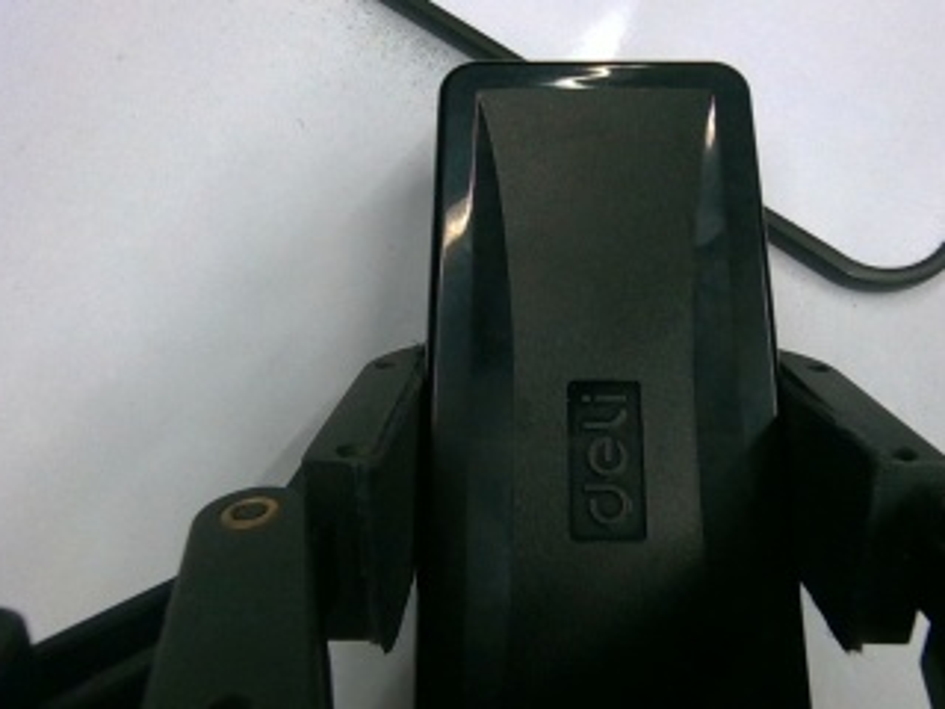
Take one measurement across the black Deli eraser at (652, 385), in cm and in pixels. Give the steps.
Physical span ≈ 4.2 cm
Edge pixels: (432, 385), (772, 385)
Span in the image = 772 − 432 = 340 px
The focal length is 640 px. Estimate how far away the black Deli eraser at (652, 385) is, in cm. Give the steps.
Depth = focal length × physical span ÷ span in the image = 640 × 4.2 ÷ 340 = 7.9 cm
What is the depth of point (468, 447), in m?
0.076
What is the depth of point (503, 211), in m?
0.083
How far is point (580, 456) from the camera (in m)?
0.076
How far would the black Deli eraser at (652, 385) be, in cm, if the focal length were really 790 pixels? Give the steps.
Depth = focal length × physical span ÷ span in the image = 790 × 4.2 ÷ 340 = 9.8 cm
